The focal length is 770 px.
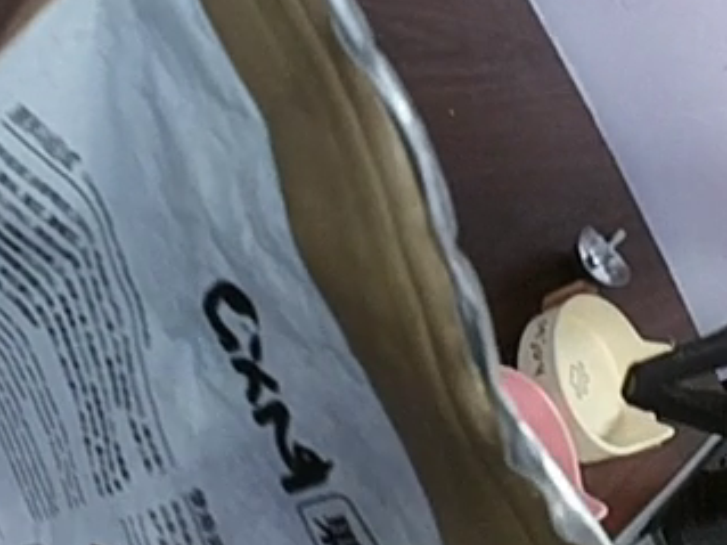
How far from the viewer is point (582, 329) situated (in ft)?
1.94

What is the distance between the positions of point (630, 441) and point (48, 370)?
488 mm

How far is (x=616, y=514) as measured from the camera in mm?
584

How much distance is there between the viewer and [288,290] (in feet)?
0.43

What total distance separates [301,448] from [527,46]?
738mm

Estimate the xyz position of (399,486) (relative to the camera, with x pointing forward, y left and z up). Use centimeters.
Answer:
(12.9, -0.6, -3.7)

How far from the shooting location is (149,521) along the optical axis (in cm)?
17.3

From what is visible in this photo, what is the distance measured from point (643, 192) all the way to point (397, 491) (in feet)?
2.64

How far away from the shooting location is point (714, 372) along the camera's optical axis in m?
0.26

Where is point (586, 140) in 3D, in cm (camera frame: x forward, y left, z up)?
(79.6, -24.1, 14.2)

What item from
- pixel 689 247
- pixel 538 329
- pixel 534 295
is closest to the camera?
pixel 538 329

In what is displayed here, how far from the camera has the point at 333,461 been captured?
5.46 inches

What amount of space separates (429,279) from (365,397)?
2.8 centimetres

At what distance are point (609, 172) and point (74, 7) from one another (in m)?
0.73

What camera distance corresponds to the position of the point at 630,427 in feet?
1.90

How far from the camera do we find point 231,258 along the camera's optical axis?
14.0cm

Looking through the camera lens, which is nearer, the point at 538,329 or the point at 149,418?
the point at 149,418

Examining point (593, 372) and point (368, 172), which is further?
point (593, 372)

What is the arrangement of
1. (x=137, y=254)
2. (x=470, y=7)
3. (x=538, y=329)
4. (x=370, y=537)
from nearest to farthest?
1. (x=370, y=537)
2. (x=137, y=254)
3. (x=538, y=329)
4. (x=470, y=7)

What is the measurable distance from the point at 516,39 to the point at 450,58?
13.6 cm

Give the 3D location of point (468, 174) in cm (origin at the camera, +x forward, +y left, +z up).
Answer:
(63.6, -8.8, 8.2)

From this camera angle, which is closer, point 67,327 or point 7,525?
point 67,327

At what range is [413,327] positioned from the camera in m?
0.11
